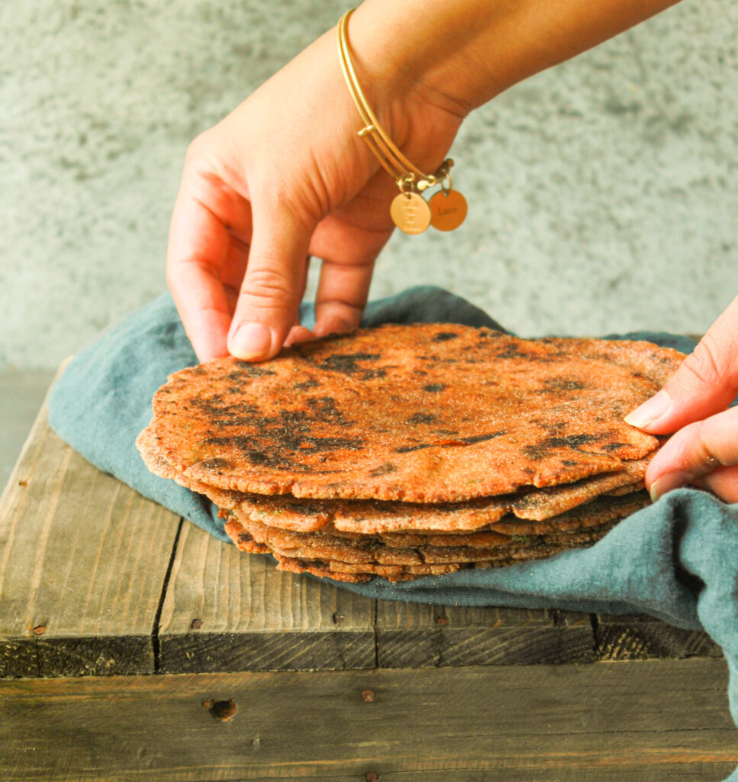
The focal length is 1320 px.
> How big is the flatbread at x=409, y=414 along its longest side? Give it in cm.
roughly 16.6 cm
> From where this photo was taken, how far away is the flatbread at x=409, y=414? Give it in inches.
roughly 17.2 in
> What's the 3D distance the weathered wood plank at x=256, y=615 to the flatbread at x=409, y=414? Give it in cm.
roughly 8.4 cm
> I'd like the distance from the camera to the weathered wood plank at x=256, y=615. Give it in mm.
roughly 407 mm
